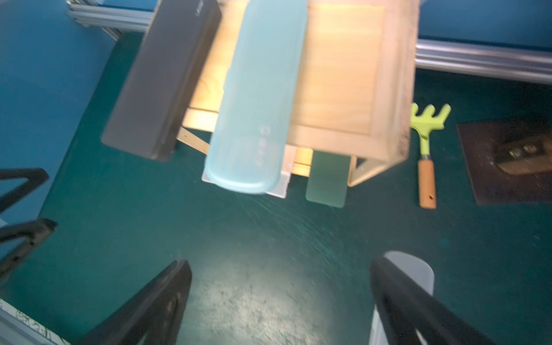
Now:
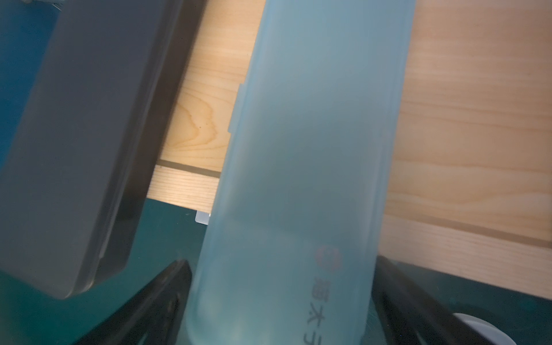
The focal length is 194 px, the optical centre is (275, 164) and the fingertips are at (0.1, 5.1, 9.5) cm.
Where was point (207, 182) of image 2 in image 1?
[213, 115]
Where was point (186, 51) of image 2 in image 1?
[206, 53]
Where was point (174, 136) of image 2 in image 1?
[197, 95]
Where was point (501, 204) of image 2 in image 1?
[350, 121]
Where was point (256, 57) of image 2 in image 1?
[235, 56]
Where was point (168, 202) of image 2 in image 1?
[193, 126]
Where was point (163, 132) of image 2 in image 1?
[192, 92]
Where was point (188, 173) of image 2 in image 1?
[203, 112]
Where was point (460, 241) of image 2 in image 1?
[328, 135]
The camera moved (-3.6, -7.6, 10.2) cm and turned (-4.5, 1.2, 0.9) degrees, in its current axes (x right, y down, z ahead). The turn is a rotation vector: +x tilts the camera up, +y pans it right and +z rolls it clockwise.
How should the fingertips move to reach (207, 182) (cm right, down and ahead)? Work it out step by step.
Match in image 1: (213, 115)
Lens distortion: small, but non-square pixels can throw off triangulation
Depth ≈ 11.2 cm
Right of the camera = (x - centre x) * depth / focal length = (207 - 275) * 11.2 / 194 = -3.9 cm
Down from the camera = (y - centre y) * depth / focal length = (182 - 164) * 11.2 / 194 = 1.0 cm
From the fingertips = (right, down, depth) - fingertips = (-3.9, 1.0, 11.2) - (0.1, 5.1, 9.5) = (-4.0, -4.1, 1.7) cm
Would the fingertips close on that exact spot? no
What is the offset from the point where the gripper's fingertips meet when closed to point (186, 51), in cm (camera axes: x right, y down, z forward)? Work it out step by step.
Match in image 1: (206, 53)
Lens distortion: small, but non-square pixels can throw off triangulation
Depth ≈ 11.8 cm
Right of the camera ≈ -5.4 cm
Down from the camera ≈ -6.4 cm
From the fingertips = (right, down, depth) - fingertips = (-5.4, -6.4, 11.8) - (0.1, 5.1, 9.5) = (-5.5, -11.5, 2.3) cm
Would the fingertips close on that exact spot? no
